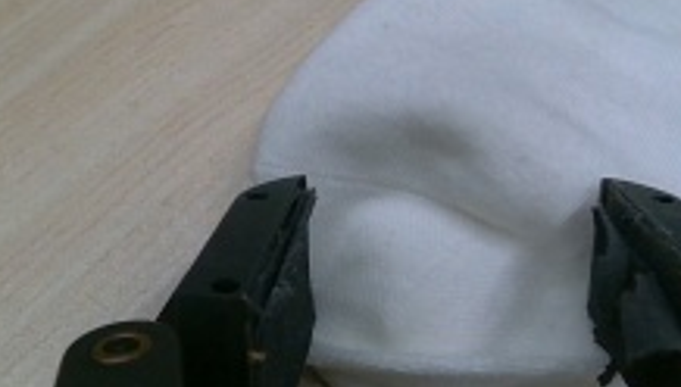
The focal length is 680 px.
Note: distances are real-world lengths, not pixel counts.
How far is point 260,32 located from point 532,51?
55 millimetres

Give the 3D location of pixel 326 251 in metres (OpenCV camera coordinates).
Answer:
(-0.002, 0.008, 0.098)

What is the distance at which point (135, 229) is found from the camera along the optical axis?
11.9cm

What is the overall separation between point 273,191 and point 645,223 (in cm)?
4.9

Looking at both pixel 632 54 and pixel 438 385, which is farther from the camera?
pixel 632 54

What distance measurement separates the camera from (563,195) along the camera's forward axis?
98mm

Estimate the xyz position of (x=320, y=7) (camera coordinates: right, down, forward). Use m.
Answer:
(-0.004, -0.039, 0.142)

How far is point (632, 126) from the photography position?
11.0cm

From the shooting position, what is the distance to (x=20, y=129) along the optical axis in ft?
0.421

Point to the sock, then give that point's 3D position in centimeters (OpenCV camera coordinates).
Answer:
(607, 45), at (4.9, -2.7, 12.2)

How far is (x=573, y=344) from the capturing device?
91 millimetres

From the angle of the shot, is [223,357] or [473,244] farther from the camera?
[473,244]

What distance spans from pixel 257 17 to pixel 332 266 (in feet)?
0.215

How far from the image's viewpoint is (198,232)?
0.119 meters

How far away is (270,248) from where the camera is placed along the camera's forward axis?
8.0cm

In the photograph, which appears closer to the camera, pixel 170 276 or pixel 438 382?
pixel 438 382

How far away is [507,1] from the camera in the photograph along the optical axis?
12.3cm

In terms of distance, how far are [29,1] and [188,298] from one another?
0.324 ft
